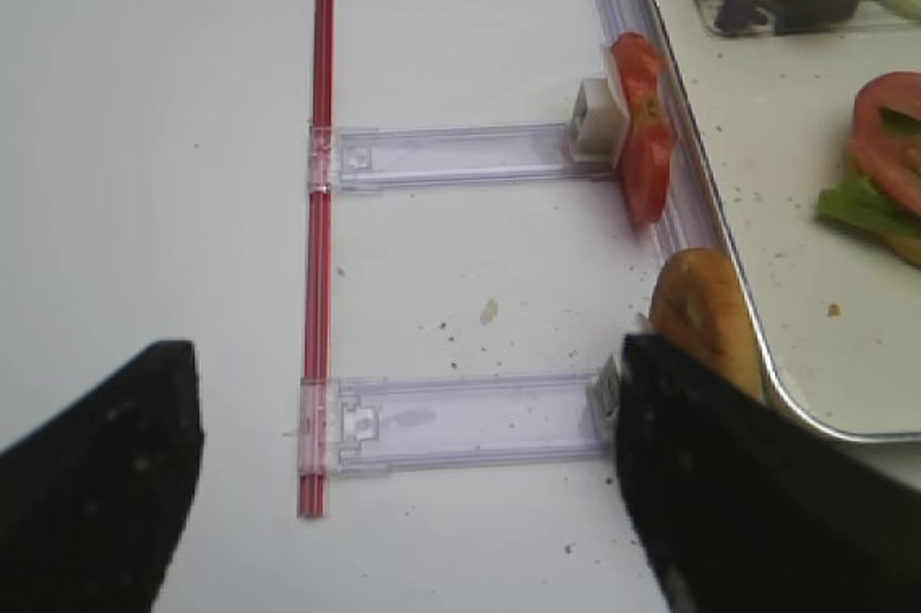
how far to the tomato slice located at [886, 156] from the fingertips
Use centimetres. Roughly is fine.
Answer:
33cm
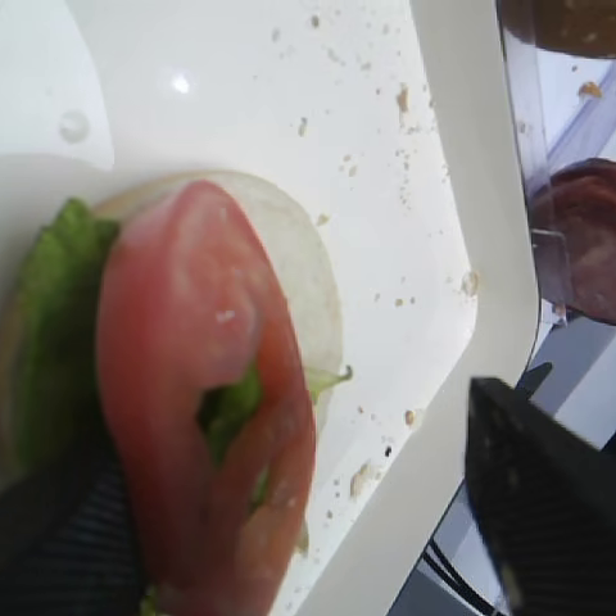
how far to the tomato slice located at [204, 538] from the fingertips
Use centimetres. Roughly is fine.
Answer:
3cm
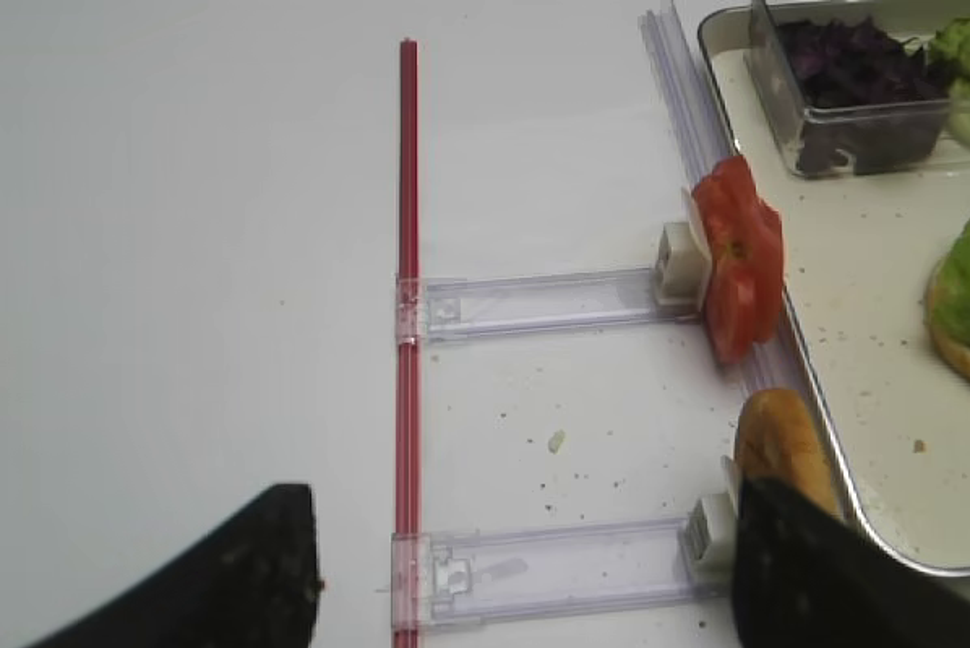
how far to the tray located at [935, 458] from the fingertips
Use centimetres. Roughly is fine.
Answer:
29cm
